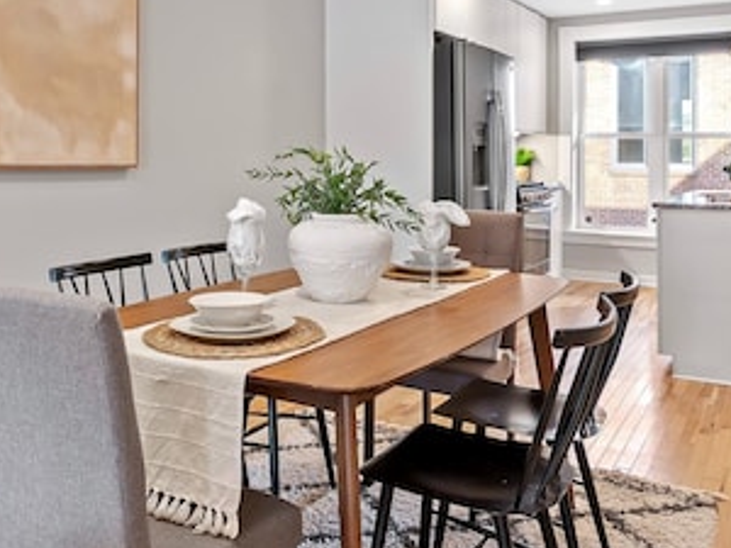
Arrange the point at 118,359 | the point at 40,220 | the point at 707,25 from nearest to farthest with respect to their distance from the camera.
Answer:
the point at 118,359
the point at 40,220
the point at 707,25

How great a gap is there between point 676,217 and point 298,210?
294 centimetres

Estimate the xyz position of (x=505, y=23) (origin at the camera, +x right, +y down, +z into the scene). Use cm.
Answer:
(106, -194, 669)

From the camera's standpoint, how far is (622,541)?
2.67 meters

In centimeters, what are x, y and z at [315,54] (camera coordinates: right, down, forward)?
(-28, -121, 467)

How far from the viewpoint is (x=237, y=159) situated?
13.4 feet

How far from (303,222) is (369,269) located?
0.22 metres

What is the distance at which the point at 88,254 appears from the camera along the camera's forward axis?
3.23 meters

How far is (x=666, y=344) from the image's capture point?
4.79m

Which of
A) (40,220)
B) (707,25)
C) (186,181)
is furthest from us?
(707,25)

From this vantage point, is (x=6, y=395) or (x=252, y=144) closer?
(x=6, y=395)

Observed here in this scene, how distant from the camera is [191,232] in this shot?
380 centimetres

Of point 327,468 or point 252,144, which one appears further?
point 252,144

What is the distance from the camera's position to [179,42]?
364 cm

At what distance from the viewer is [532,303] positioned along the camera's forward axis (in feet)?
7.66

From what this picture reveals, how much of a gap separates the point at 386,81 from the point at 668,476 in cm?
246

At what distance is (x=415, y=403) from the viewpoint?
13.4 feet

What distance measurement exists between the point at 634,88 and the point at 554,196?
1549 millimetres

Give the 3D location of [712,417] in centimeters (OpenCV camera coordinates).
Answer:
(154, 64, 404)

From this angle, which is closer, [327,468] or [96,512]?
[96,512]

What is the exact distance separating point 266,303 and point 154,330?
0.95 ft

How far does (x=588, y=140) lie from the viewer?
319 inches

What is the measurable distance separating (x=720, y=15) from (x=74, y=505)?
7.35 metres
